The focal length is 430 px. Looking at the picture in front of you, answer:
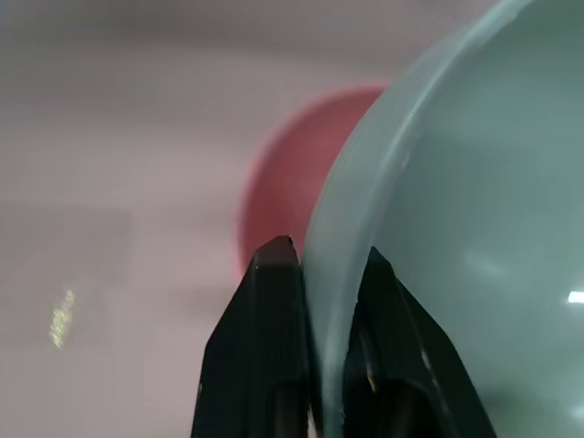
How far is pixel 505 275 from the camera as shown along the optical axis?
0.127 metres

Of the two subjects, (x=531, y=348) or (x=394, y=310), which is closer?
(x=394, y=310)

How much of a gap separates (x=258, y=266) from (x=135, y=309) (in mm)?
125

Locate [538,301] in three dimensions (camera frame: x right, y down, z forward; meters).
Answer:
(0.074, 0.025, 0.133)

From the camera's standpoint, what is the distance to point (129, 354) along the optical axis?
0.571ft

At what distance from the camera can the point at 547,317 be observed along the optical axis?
0.134 meters

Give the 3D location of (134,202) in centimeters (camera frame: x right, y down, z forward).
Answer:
(-7.0, -0.7, 18.5)

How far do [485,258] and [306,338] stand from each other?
7.8cm

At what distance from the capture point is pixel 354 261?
62 mm

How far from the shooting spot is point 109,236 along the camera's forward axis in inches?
7.11

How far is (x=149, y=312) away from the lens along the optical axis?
0.588 ft

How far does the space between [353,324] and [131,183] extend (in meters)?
0.148

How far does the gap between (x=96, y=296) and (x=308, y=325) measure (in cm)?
13.8

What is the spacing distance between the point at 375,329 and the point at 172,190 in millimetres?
145

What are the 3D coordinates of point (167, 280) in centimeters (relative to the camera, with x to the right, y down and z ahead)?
(-5.4, 2.7, 18.3)

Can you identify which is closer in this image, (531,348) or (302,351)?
(302,351)

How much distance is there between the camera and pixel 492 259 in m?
0.124

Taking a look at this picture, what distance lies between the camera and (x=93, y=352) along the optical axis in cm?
17.1

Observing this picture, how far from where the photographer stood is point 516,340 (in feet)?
0.444

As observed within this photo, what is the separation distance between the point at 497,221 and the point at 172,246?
0.128 metres
